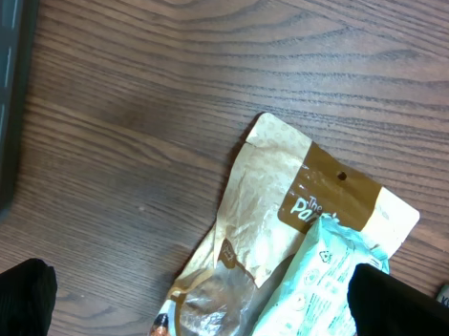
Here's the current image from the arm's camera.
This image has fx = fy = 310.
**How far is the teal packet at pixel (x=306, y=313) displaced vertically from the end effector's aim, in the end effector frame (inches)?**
down 4.5 inches

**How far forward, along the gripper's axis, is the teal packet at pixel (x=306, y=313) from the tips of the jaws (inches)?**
3.0 inches

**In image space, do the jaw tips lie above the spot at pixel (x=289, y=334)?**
yes

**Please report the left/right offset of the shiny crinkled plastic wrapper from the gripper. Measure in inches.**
right 2.6 inches

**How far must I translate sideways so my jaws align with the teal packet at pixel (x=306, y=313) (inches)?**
right 3.0 inches

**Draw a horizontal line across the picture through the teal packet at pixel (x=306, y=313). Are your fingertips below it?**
no

